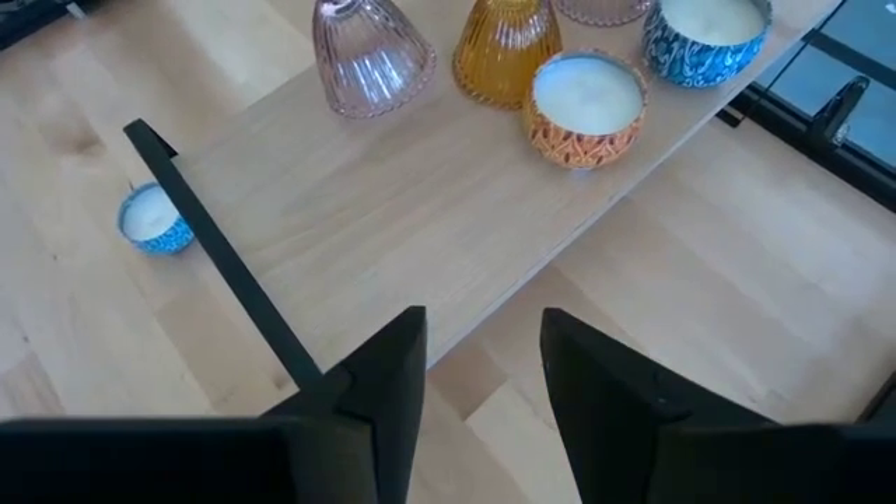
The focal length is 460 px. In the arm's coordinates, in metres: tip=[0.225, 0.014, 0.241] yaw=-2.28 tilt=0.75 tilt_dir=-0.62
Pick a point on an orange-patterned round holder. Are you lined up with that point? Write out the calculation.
Orange-patterned round holder: at (585, 104)
Where the gripper would land if it went straight down: (491, 404)
Gap right in the image ≈ 0.052 m
Gap up in the image ≈ 0.133 m
Image right, in the arm's axes = (cos(yaw), sin(yaw)) = (cos(-2.28), sin(-2.28)) = (-0.651, -0.759)
Image up, in the arm's axes = (-sin(yaw), cos(yaw)) = (0.759, -0.651)
Move = gap right * image right + gap up * image up = 0.052 * (-0.651, -0.759) + 0.133 * (0.759, -0.651) = (0.067, -0.126) m
Goal = tip + move = (0.225, 0.014) + (0.067, -0.126) = (0.292, -0.112) m
Distance to move = sqrt(0.067^2 + (-0.126)^2) = 0.143 m
Lined up (within 0.02 m)? 0.143 >= 0.02, so no
